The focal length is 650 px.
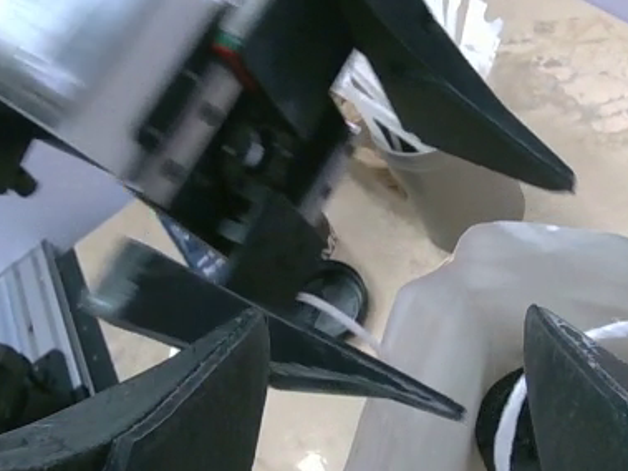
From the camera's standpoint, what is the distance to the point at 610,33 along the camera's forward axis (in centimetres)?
70.7

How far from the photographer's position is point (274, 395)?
0.65 metres

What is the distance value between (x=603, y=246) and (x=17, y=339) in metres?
0.77

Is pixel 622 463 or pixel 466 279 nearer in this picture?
pixel 622 463

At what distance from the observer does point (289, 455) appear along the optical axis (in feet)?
1.98

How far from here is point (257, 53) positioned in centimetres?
19.3

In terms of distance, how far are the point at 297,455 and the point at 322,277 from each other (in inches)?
6.91

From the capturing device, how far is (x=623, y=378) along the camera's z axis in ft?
0.30

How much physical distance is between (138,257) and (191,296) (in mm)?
19

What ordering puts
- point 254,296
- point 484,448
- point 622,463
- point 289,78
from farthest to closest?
point 484,448 > point 254,296 > point 289,78 > point 622,463

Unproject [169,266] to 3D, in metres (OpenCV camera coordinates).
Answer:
(-0.037, 0.008, 0.176)

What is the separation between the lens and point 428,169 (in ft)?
1.76

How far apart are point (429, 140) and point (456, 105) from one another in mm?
37

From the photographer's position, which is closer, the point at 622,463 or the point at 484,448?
the point at 622,463

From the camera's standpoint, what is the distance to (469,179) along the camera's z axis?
1.801 feet

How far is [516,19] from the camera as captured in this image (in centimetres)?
78.9

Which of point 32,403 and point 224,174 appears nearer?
point 224,174

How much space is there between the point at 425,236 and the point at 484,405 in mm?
284

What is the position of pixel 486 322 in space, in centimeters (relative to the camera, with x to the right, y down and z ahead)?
(9.8, 5.0, 36.4)

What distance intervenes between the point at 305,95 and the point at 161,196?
0.06m

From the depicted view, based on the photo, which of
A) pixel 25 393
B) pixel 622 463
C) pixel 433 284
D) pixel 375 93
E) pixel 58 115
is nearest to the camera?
pixel 622 463

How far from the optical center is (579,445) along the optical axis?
0.10 m

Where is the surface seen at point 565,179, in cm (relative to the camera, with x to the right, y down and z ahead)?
(9.1, -2.0, 22.7)
